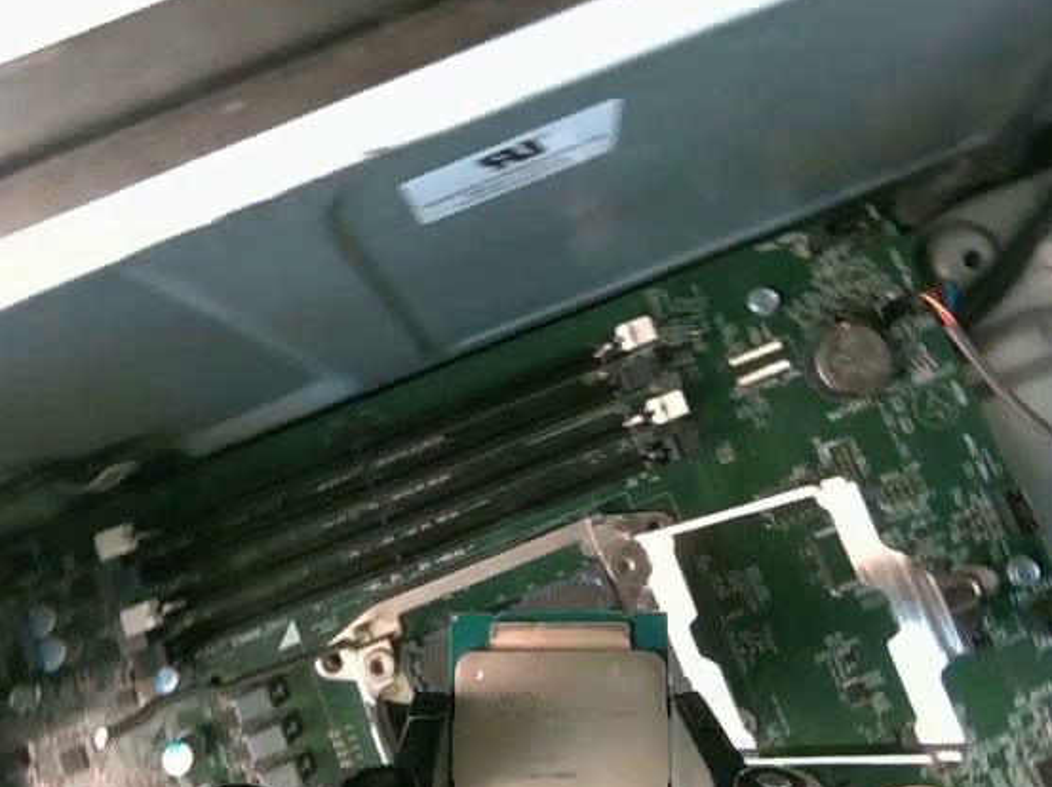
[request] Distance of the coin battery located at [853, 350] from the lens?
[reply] 20.3 cm
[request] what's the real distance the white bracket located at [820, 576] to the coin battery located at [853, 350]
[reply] 6.2 cm
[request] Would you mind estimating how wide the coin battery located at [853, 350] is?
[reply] 2.3 cm
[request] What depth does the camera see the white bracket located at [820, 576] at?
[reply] 20.3 cm
